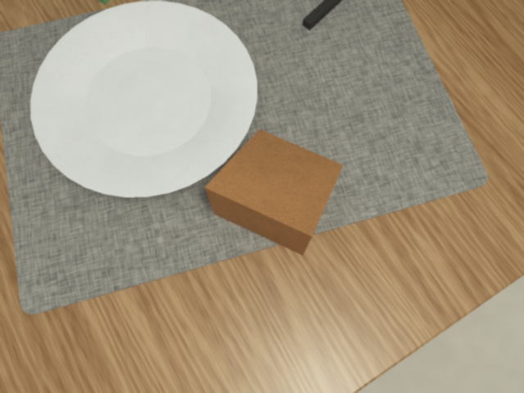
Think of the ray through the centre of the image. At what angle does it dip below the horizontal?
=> 71°
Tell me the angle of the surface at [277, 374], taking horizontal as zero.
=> 0°
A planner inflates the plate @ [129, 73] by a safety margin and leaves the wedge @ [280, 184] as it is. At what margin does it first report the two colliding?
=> 0.005 m
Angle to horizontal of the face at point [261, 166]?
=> 37°
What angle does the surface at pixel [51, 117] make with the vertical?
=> 72°
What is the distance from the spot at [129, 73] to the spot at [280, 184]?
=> 0.201 m
